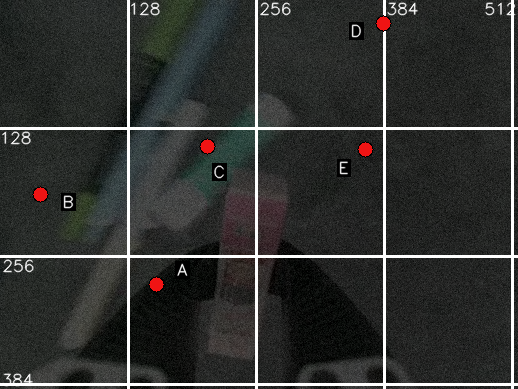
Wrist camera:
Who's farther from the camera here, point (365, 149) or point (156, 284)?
Point (365, 149)
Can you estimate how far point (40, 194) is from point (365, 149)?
0.177 m
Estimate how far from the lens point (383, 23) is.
0.202 m
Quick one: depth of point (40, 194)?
0.194 m
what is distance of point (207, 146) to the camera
0.199 m
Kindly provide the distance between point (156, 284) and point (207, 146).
0.109 m
